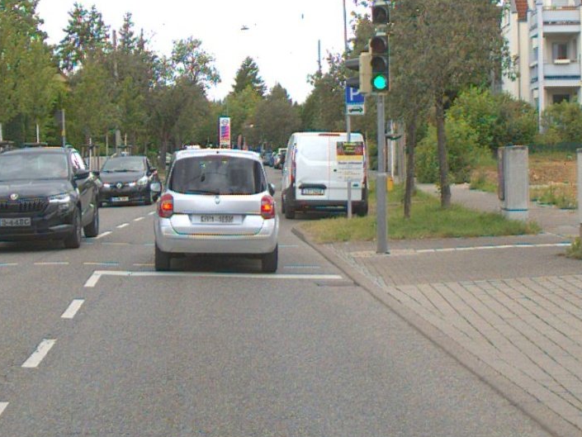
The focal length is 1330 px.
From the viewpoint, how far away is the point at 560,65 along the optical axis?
230 ft

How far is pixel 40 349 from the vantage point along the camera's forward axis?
35.7 ft

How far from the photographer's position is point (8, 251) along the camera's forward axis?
2237 cm

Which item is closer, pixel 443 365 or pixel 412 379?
pixel 412 379

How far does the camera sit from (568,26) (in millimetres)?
72767

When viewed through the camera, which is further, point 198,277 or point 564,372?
point 198,277

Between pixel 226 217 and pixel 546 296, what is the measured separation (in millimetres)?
4490

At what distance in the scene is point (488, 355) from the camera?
1052 centimetres

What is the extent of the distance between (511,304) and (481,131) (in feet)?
156

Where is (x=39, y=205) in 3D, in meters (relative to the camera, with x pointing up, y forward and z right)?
(0.20, 21.11, -4.01)

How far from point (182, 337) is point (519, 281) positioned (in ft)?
17.5

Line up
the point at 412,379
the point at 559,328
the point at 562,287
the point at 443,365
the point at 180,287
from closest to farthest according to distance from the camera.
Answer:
1. the point at 412,379
2. the point at 443,365
3. the point at 559,328
4. the point at 562,287
5. the point at 180,287

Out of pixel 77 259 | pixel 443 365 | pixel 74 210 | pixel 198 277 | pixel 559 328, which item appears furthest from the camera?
pixel 74 210

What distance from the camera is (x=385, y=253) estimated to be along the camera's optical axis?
2030cm

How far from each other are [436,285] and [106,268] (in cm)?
501

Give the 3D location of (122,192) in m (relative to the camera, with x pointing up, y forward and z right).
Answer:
(0.73, 39.66, -5.03)

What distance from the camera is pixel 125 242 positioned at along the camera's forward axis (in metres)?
23.7

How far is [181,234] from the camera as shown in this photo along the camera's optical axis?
1683cm

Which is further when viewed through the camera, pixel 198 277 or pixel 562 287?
pixel 198 277

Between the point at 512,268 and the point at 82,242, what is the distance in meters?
7.70

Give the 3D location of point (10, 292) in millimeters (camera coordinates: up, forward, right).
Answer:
(-807, 15209, -3208)

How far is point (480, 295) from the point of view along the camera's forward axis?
1459 centimetres

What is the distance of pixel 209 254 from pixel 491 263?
3926 mm
